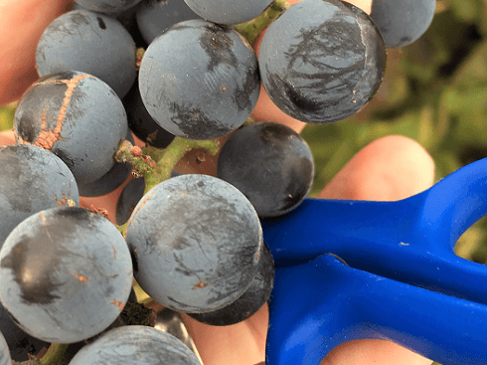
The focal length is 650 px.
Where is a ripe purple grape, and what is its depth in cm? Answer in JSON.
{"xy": [65, 274], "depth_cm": 7.4}
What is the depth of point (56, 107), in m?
0.088
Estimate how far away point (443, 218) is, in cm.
9.8
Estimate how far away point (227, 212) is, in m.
0.081
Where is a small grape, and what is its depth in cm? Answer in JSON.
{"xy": [402, 2], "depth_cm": 11.4}
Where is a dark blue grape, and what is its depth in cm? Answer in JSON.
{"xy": [195, 243], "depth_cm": 7.9}
